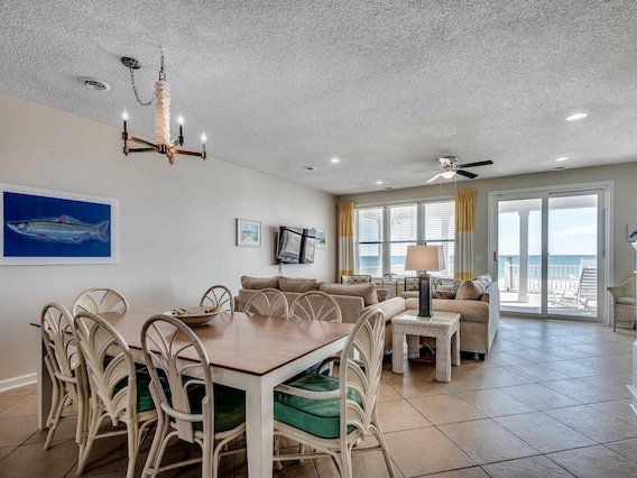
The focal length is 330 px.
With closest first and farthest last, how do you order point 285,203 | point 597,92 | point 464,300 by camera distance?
point 597,92
point 464,300
point 285,203

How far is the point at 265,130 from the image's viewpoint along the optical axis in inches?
156

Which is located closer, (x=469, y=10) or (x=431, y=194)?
(x=469, y=10)

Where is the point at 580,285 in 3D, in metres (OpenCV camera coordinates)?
(4.66, 0.83, 5.90)

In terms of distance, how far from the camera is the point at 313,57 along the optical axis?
2.47 m

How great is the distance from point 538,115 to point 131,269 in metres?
4.80

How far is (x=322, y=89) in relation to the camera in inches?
116

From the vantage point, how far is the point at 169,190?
4.42m

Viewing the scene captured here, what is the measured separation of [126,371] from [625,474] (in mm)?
2726

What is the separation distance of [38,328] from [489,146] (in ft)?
16.8

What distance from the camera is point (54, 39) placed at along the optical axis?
2272 mm

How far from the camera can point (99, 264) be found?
11.9ft

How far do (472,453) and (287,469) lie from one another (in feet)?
3.69

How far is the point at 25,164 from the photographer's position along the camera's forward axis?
314cm

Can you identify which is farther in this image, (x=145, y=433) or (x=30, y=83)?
(x=30, y=83)

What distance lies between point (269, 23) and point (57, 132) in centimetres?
264

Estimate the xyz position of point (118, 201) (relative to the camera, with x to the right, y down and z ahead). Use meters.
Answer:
(-2.27, -0.43, 3.82)

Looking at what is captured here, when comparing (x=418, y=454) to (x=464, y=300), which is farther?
(x=464, y=300)

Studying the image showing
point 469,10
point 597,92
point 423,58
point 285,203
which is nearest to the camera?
point 469,10

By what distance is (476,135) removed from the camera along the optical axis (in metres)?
4.08

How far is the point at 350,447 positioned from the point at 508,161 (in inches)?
204

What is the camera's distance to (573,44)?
2.26 metres

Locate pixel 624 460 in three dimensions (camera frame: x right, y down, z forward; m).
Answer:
(1.79, 1.30, 1.94)
